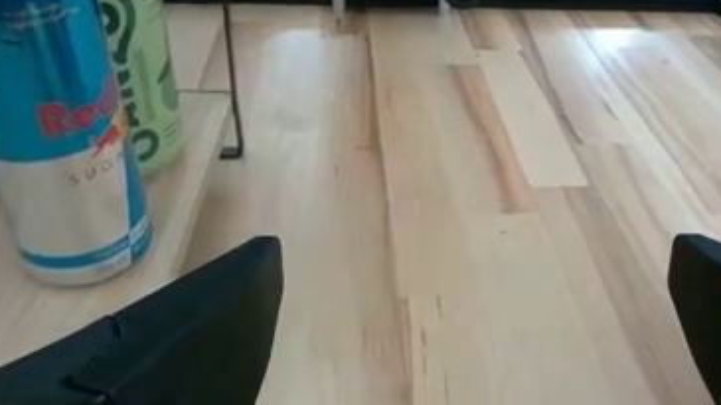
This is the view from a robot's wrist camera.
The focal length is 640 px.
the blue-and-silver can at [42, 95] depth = 8.8 inches
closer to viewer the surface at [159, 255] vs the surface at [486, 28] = the surface at [159, 255]
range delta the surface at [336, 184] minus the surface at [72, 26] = 7.5 inches
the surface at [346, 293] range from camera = 13.3 inches
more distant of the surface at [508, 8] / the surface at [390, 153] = the surface at [508, 8]
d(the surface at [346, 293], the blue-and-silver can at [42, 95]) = 6.8 inches
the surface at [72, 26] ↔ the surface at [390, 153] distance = 9.8 inches
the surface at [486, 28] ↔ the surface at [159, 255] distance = 16.6 inches
